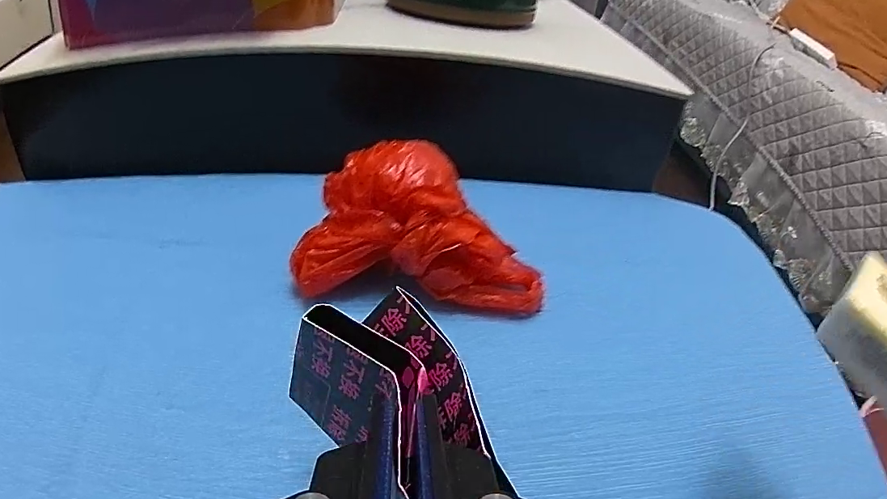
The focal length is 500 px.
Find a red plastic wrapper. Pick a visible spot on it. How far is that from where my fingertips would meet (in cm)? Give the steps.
Where the fingertips would meet: pixel (405, 414), depth ≈ 13.1 cm
Red plastic wrapper: pixel (398, 208), depth ≈ 25.1 cm
Forward = object depth - fingertip depth = 25.1 - 13.1 = 12.0 cm
Right of the fingertips ≈ -0.4 cm
Down from the fingertips ≈ -7.3 cm
Total distance = √(forward² + right² + down²) = √(12.0² + (-0.4)² + (-7.3)²) = 14.1 cm
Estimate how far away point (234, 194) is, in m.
0.347
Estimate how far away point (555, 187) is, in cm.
38.8
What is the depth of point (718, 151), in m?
0.938
